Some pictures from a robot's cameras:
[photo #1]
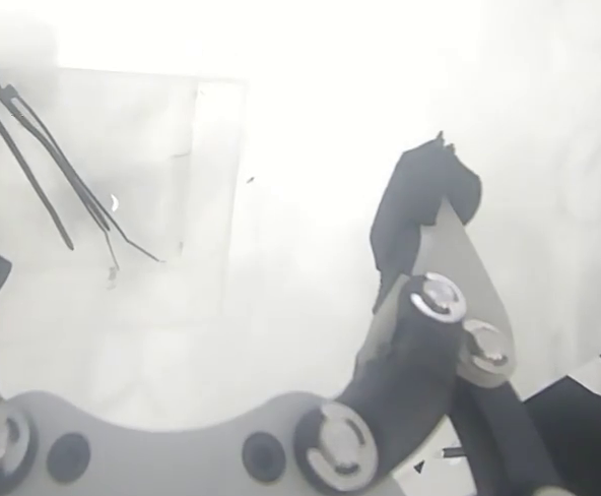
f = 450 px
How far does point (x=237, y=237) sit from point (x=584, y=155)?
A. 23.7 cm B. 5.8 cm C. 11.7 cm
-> A. 23.7 cm
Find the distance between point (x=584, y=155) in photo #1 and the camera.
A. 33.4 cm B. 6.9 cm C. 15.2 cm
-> A. 33.4 cm
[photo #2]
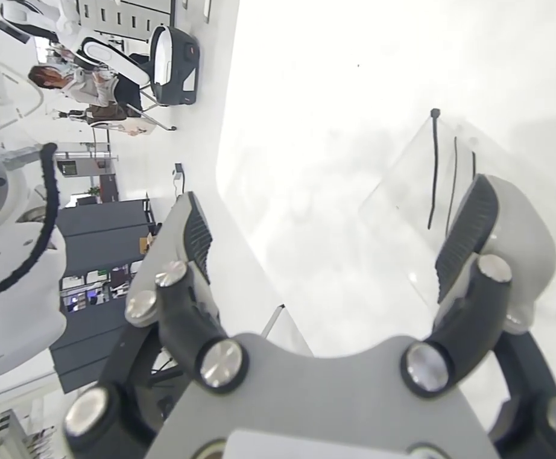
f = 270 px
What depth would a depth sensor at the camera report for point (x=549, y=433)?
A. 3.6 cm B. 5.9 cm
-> B. 5.9 cm
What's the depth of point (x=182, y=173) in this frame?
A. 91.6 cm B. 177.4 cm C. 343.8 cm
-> C. 343.8 cm
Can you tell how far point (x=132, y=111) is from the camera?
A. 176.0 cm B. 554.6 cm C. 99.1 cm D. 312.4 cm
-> D. 312.4 cm
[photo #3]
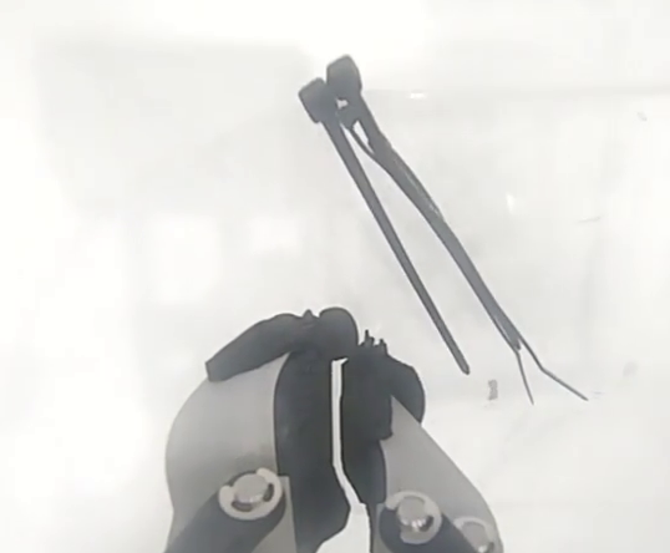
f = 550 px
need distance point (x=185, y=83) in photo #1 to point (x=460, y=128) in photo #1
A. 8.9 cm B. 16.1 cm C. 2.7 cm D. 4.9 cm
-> B. 16.1 cm
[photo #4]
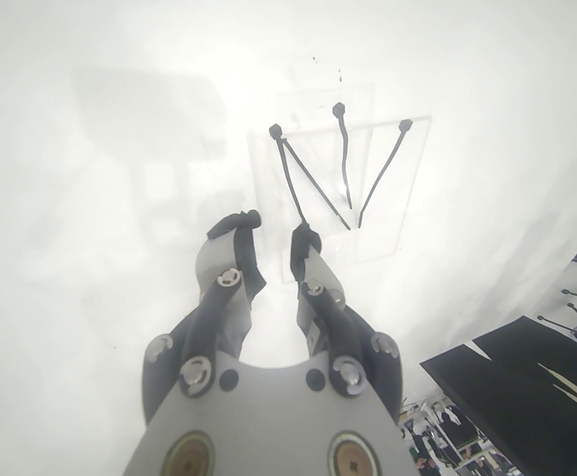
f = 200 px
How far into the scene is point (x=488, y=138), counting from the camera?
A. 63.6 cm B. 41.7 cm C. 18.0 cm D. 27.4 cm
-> C. 18.0 cm
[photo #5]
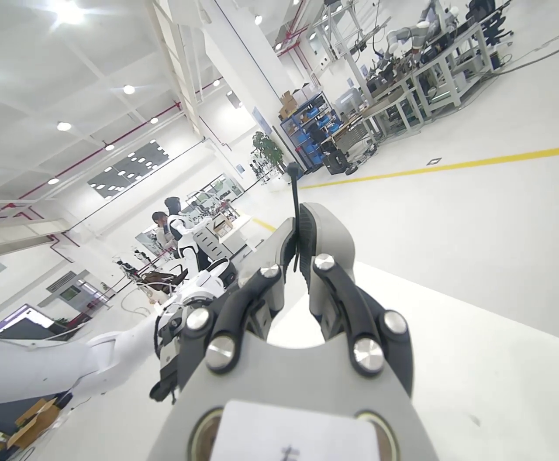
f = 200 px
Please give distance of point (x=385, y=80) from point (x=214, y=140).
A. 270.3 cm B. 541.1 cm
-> B. 541.1 cm
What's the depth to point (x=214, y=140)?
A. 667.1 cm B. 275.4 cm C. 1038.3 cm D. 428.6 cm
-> A. 667.1 cm
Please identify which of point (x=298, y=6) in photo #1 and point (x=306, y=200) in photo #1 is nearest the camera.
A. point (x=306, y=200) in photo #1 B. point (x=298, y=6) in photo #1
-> B. point (x=298, y=6) in photo #1
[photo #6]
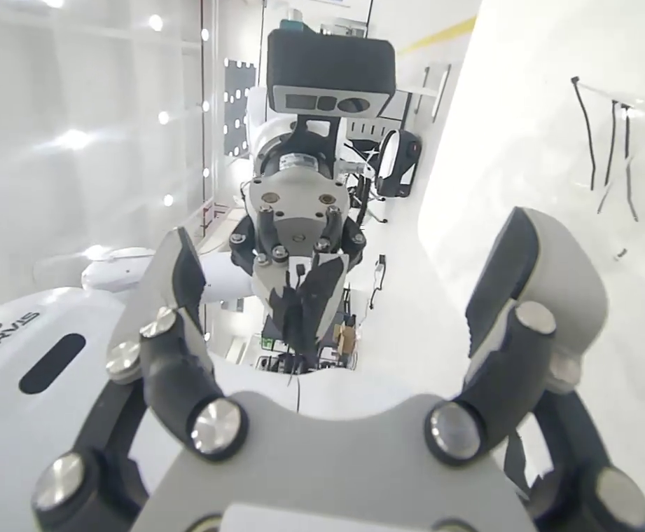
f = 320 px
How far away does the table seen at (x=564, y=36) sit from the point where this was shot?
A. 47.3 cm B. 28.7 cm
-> B. 28.7 cm
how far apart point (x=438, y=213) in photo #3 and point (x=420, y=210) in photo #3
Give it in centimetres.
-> 0.6 cm
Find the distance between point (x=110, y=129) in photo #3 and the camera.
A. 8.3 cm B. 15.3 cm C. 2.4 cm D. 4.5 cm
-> B. 15.3 cm
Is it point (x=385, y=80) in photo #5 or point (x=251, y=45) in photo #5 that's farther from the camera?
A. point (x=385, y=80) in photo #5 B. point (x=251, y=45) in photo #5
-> B. point (x=251, y=45) in photo #5
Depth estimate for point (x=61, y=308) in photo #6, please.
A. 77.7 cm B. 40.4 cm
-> B. 40.4 cm
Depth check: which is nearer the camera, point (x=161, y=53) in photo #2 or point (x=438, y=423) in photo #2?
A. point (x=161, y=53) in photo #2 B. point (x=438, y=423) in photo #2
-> B. point (x=438, y=423) in photo #2
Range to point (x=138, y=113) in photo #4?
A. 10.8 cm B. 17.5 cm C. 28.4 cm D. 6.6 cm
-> A. 10.8 cm
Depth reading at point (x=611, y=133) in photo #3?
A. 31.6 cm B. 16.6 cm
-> B. 16.6 cm
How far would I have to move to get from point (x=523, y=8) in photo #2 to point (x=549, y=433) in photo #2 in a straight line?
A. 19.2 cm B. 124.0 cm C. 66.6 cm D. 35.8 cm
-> A. 19.2 cm
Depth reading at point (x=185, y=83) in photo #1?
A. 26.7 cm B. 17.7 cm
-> B. 17.7 cm
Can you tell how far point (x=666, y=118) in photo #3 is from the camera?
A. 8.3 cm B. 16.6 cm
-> B. 16.6 cm
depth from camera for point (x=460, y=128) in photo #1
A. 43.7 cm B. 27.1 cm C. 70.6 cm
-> B. 27.1 cm
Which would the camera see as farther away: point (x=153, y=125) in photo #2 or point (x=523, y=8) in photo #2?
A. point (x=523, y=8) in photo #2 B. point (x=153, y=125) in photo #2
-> B. point (x=153, y=125) in photo #2
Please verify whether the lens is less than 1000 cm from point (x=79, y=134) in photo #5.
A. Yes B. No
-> A. Yes
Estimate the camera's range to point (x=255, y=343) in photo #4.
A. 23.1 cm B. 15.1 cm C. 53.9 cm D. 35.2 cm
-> A. 23.1 cm
